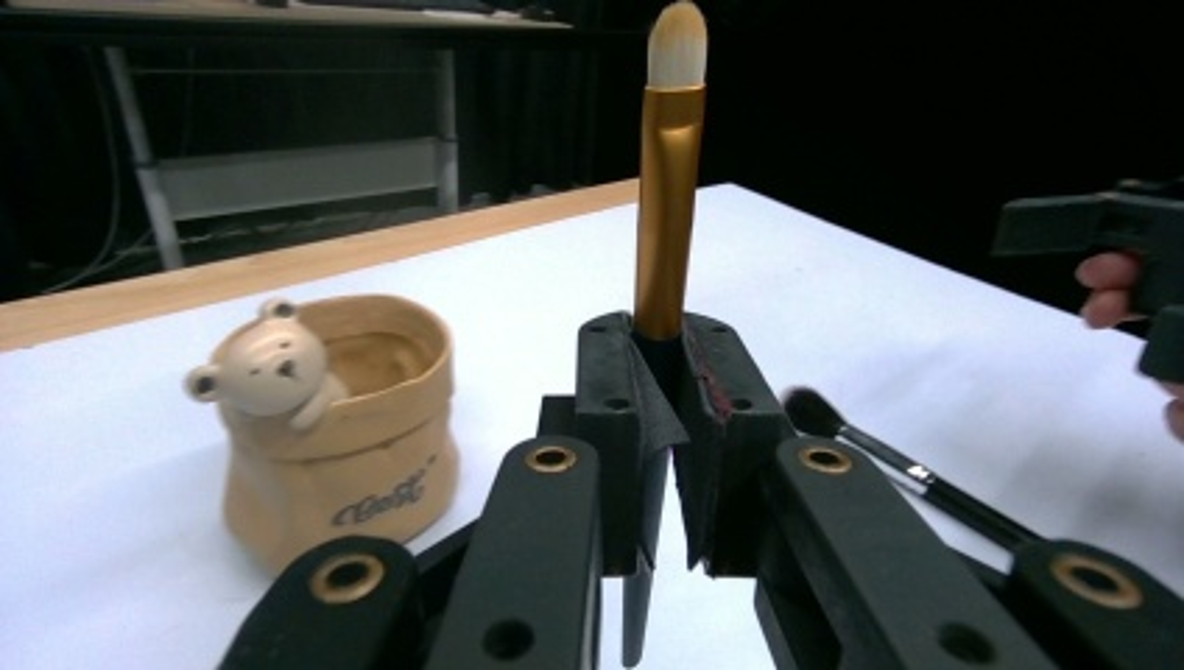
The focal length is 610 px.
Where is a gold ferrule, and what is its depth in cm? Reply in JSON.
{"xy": [671, 107], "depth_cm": 8.8}
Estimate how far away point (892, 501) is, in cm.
6.3
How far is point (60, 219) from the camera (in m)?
1.45
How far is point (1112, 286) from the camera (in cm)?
26.1
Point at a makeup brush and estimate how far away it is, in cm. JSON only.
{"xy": [816, 417], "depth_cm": 30.8}
